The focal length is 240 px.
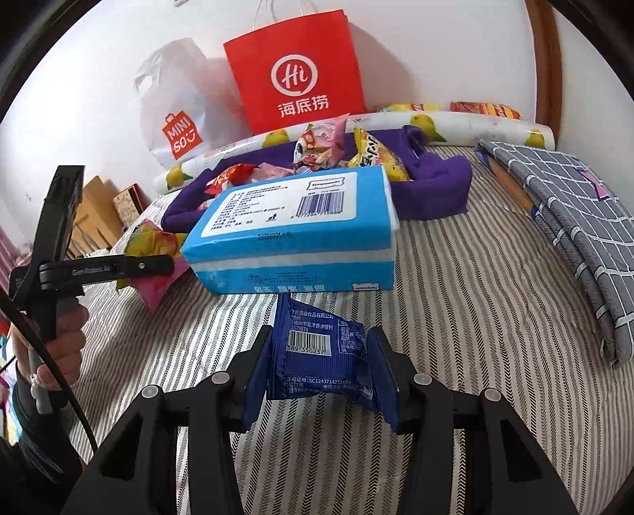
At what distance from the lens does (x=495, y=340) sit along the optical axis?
12.1 cm

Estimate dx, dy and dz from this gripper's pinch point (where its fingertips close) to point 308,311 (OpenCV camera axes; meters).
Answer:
(-0.008, -0.016, -0.010)

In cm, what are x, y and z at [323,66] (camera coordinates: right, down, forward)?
(0.2, -34.9, 31.3)

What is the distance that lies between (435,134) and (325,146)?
0.682 ft

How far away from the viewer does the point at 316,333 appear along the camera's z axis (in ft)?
0.372

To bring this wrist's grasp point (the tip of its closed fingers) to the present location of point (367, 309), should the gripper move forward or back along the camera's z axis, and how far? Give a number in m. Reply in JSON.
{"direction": "forward", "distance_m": 0.031}

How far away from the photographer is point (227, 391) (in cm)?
7.0

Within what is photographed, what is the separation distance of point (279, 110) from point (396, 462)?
1.671 ft

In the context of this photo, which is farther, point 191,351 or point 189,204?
point 189,204

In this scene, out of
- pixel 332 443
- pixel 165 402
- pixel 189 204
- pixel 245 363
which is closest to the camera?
pixel 165 402

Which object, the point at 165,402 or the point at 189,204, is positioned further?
the point at 189,204

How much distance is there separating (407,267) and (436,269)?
0.023m

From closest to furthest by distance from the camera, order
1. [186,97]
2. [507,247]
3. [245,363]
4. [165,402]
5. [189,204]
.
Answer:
[165,402] → [245,363] → [507,247] → [189,204] → [186,97]

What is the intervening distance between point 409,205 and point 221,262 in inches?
6.53

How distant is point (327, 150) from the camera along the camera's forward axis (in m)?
0.264

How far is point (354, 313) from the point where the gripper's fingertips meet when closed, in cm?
3.7

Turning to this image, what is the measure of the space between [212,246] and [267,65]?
38.2 cm

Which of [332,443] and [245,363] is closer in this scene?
[245,363]

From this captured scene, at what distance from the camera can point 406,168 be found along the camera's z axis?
281 mm

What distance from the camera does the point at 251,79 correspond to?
0.338 metres

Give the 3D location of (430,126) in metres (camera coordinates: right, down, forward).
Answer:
(0.174, -0.231, 0.318)

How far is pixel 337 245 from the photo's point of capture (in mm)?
144

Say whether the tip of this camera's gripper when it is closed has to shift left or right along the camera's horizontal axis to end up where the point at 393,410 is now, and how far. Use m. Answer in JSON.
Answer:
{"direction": "right", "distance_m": 0.022}

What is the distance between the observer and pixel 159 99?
32.2 centimetres

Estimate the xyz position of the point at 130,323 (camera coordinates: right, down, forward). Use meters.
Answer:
(-0.206, 0.057, 0.199)

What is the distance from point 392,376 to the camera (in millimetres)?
77

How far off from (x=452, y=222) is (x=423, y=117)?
0.768ft
